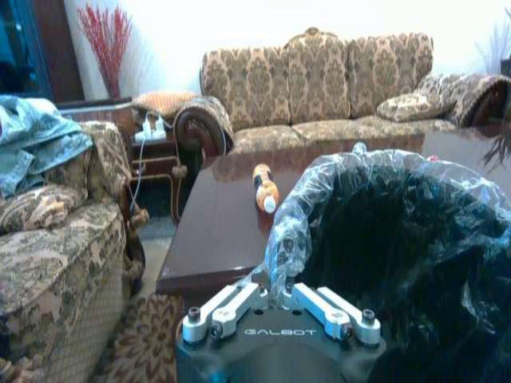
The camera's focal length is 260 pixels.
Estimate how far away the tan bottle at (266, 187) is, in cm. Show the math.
Physical size ≈ 5.9 cm
Edge pixels: (255, 190), (276, 186)
Size in pixels = √((276 - 255)² + (190 - 186)²) = 21 px
Depth = focal length × physical size / size in pixels = 260 × 5.9 / 21 = 73.0 cm
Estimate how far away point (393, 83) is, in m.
2.256
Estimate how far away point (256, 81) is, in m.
2.220
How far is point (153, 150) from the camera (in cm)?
179.2
